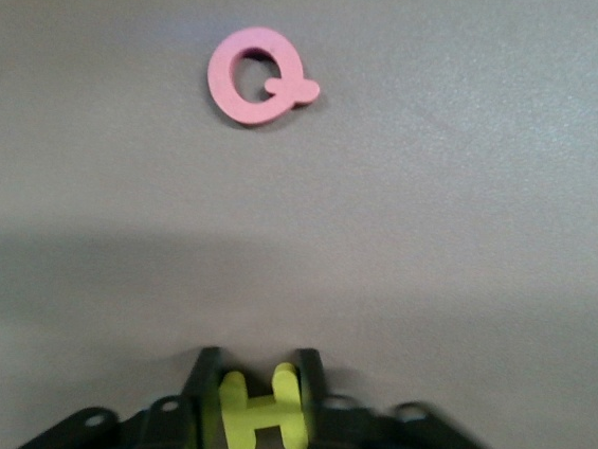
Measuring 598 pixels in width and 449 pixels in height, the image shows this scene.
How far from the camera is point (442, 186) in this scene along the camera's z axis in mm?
149

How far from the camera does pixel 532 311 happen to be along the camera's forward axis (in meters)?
0.152

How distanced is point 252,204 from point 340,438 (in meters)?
0.084

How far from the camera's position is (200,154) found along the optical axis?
149mm

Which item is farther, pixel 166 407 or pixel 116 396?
pixel 116 396

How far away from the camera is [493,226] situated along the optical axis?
0.150 meters

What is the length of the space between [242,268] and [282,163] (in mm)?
41

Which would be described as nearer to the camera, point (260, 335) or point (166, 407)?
point (166, 407)

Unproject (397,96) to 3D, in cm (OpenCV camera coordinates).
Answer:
(3.5, -4.6, 14.7)

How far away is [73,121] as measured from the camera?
0.149 m

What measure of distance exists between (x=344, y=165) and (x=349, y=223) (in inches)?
0.84

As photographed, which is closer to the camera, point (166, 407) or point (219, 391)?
point (166, 407)

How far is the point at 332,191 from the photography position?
0.491 ft

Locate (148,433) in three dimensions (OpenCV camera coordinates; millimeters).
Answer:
(-37, 52, 101)

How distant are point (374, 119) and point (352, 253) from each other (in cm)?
4.9

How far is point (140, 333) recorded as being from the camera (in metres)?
0.155

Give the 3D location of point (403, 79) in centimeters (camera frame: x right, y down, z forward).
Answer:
(3.7, -5.2, 14.6)

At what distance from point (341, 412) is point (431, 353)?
5.6cm

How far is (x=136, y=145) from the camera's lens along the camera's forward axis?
0.149 metres

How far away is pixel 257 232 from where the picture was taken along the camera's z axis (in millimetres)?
151

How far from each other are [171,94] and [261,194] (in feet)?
0.161
